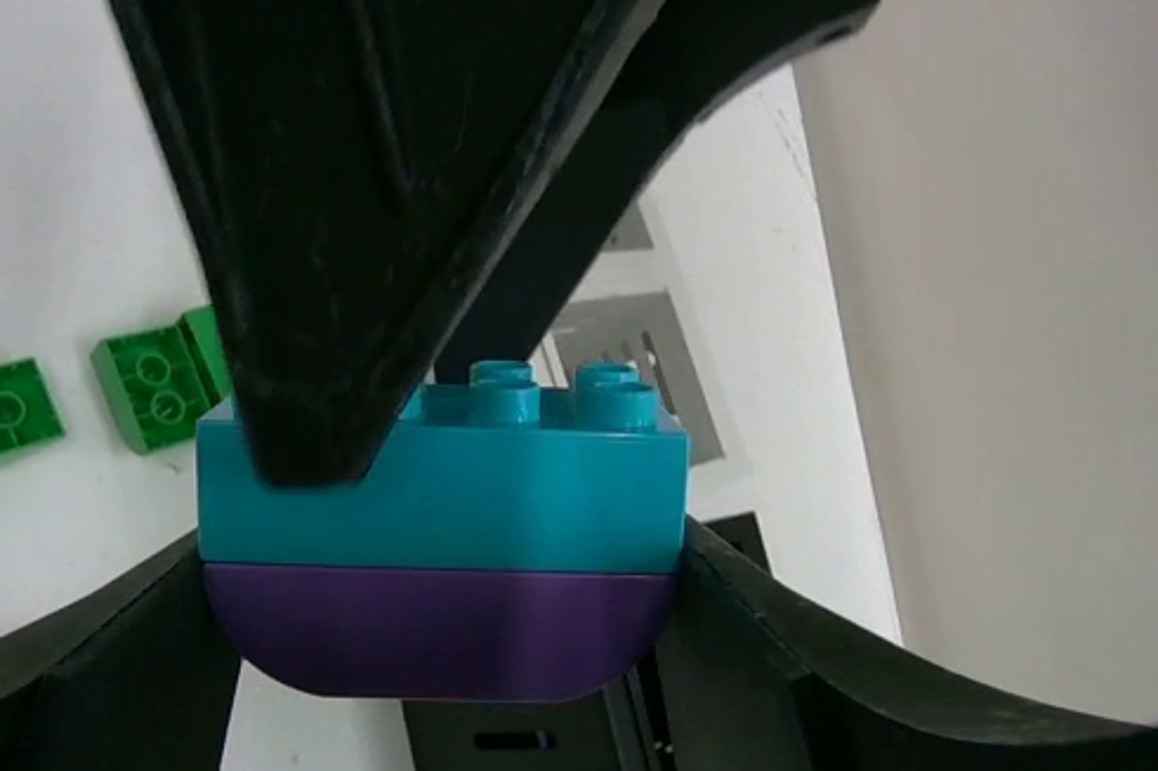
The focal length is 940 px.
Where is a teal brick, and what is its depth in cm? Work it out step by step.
Position in the image: (435, 489)
Opposite edges: (439, 567), (444, 385)
Span in pixels = √((444 - 439)² + (567 - 385)²) = 182 px
Physical span ≈ 2.5 cm
Distance from the camera = focal length · physical span / span in pixels = 940 · 2.5 / 182 = 12.9 cm
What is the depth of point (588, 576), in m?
0.124
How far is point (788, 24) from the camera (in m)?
0.179
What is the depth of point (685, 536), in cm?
12.7
